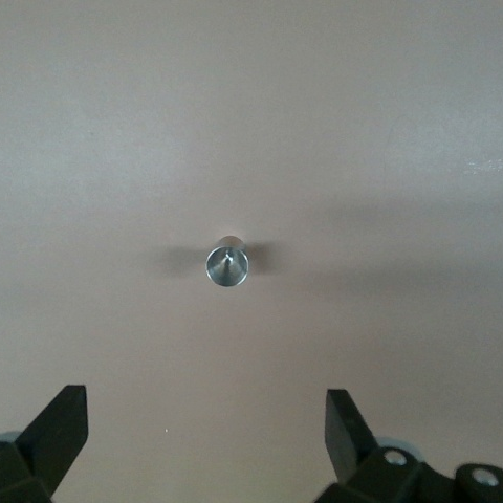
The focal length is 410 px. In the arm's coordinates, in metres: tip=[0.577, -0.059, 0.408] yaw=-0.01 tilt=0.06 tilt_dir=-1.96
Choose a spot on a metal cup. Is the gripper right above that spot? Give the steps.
Metal cup: pixel (228, 264)
Spot straight below the gripper: (230, 269)
Offset right in the picture ≈ -0.002 m
Offset up in the picture ≈ 0.006 m
Picture right, in the arm's axes = (cos(yaw), sin(yaw)) = (cos(-0.01), sin(-0.01)) = (1.000, -0.010)
Picture up, in the arm's axes = (-sin(yaw), cos(yaw)) = (0.010, 1.000)
Move = offset right × picture right + offset up × picture up = -0.002 × (1.000, -0.010) + 0.006 × (0.010, 1.000) = (-0.002, 0.006) m
Goal = tip + move = (0.577, -0.059) + (-0.002, 0.006) = (0.575, -0.053) m
Distance to move = √((-0.002)² + 0.006²) = 0.006 m
Lined up (within 0.02 m)? 0.006 < 0.02, so yes
